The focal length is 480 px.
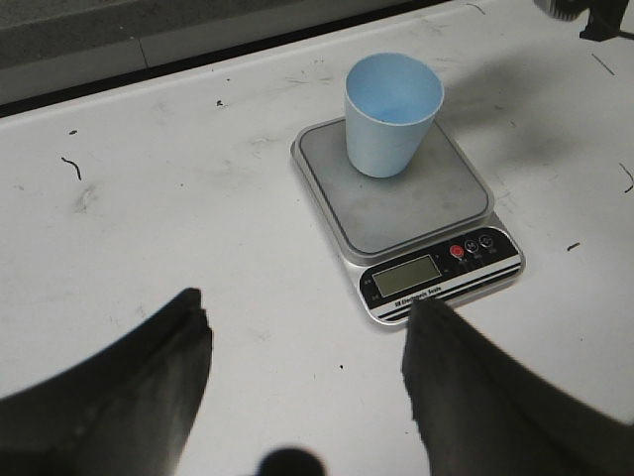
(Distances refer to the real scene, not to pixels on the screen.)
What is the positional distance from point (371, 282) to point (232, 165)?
0.184 meters

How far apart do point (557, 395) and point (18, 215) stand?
47.2cm

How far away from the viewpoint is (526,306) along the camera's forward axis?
1.350ft

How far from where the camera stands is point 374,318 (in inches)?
15.01

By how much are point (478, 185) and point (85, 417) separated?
0.408 m

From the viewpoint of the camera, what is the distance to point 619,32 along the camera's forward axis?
0.370 metres

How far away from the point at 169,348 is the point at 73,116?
0.480m

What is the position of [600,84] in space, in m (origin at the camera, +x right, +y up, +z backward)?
(0.322, 0.149, -0.558)

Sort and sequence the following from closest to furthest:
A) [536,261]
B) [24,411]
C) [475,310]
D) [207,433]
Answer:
[24,411] < [207,433] < [475,310] < [536,261]

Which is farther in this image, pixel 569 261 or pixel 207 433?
pixel 569 261

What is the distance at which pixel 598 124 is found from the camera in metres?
0.525

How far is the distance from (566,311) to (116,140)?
44.3cm

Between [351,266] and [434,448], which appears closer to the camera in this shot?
[434,448]

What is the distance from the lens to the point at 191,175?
1.537 feet

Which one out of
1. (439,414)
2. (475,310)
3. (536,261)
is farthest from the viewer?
(536,261)

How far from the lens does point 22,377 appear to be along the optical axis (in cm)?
36.5

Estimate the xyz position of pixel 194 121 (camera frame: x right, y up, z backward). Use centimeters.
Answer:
(-12.7, 9.8, -50.3)

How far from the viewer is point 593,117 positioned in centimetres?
53.0

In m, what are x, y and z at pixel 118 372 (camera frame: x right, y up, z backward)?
(-0.032, -0.025, -0.079)

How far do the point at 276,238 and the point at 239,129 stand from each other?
0.134 meters

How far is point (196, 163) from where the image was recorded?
476mm

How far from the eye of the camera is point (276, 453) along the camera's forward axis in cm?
34.5

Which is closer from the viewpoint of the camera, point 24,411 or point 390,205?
point 24,411
